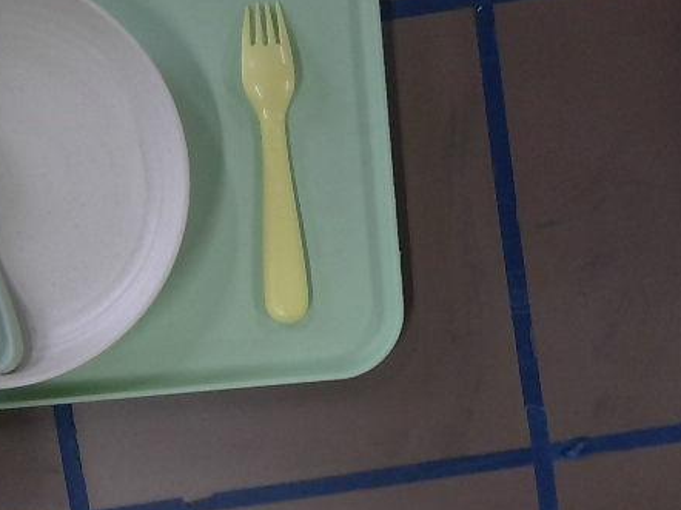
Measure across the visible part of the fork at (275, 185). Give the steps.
True size ≈ 15.8 cm
Edge pixels: (264, 6), (284, 322)
Size in pixels = √((284 - 264)² + (322 - 6)²) = 317 px
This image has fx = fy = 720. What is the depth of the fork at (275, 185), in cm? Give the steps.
Depth = focal length × true size / size in pixels = 720 × 15.8 / 317 = 35.9 cm
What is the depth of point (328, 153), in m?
0.362
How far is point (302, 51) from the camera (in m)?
0.357
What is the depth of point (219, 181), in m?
0.363
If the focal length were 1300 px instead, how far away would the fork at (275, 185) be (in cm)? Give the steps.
Depth = focal length × true size / size in pixels = 1300 × 15.8 / 317 = 64.8 cm
